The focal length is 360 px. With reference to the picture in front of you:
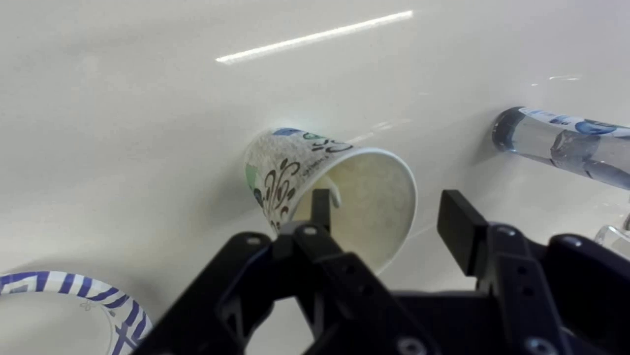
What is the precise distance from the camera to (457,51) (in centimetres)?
34.2

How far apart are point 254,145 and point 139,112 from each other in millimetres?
79

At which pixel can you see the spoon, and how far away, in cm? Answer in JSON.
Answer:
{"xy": [336, 193], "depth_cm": 26.0}

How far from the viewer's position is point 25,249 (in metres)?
0.229

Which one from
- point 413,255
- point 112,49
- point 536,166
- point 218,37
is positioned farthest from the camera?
point 536,166

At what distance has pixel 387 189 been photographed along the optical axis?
22.6cm

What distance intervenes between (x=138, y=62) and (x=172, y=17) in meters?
0.035

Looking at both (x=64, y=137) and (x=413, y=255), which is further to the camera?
(x=413, y=255)

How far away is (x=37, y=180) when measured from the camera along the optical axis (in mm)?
218

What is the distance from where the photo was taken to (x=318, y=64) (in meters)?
0.279

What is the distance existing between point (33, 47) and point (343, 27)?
7.77 inches

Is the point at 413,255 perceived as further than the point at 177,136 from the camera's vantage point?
Yes

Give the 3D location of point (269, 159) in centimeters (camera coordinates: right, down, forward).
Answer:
(-3.1, -1.3, 23.3)

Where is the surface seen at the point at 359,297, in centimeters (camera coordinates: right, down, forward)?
(1.0, 2.8, 8.5)

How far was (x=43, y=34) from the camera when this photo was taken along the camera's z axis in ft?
0.643

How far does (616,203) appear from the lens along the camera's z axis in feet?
2.147

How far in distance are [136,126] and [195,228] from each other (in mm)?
88

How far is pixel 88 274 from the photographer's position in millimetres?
252
